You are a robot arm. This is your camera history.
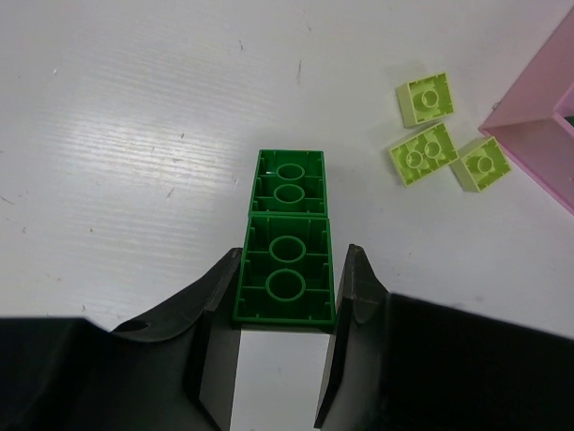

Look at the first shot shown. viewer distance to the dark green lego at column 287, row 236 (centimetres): 14.0
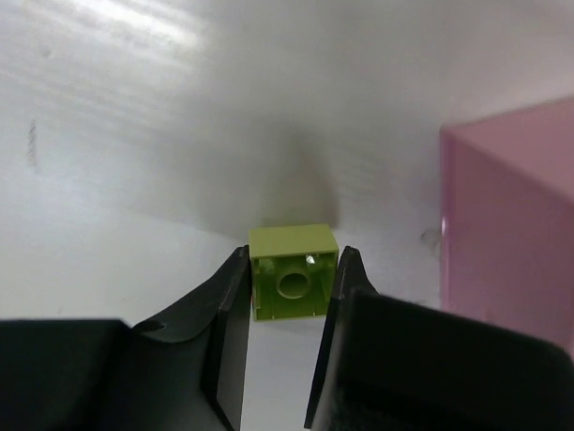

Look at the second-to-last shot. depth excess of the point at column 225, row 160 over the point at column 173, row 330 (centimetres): 20.5
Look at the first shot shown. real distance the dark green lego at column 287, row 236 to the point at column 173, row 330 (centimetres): 7.2
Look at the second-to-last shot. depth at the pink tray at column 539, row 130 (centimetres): 24.8
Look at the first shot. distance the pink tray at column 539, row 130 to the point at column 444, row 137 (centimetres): 5.9
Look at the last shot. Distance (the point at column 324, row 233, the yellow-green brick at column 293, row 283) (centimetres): 2.4
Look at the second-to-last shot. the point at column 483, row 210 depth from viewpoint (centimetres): 30.8
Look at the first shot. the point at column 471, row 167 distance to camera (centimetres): 28.6
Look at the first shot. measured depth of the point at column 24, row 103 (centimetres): 25.8
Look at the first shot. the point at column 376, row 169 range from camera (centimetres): 29.3
